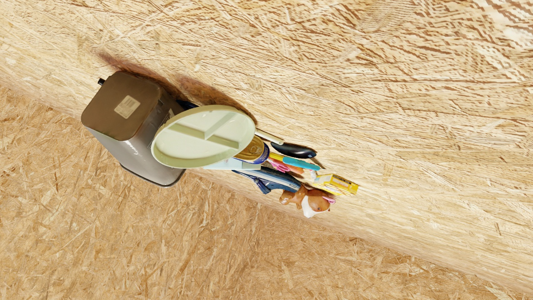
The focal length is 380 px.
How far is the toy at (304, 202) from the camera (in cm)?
142.5
